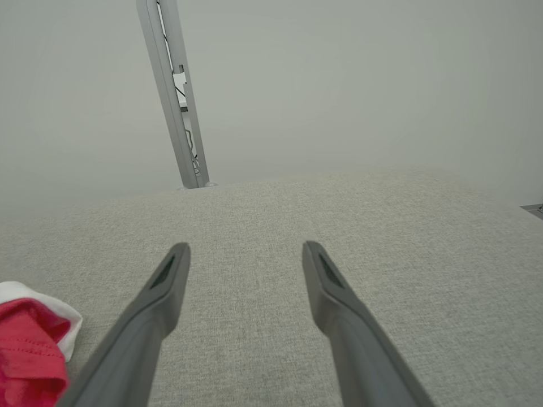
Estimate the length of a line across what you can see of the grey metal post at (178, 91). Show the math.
Physical span ≈ 7.2 cm
Edge pixels: (159, 96), (192, 89)
Span in pixels = √((192 - 159)² + (96 - 89)²) = 34 px
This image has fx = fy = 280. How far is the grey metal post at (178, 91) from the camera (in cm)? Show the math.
Depth = focal length × physical span / span in pixels = 280 × 7.2 / 34 = 59.3 cm
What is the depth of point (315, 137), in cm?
65.0
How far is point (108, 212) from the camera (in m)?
0.348
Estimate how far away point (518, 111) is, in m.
0.626
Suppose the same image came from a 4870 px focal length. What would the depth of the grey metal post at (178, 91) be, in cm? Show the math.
Depth = focal length × physical span / span in pixels = 4870 × 7.2 / 34 = 1031.3 cm
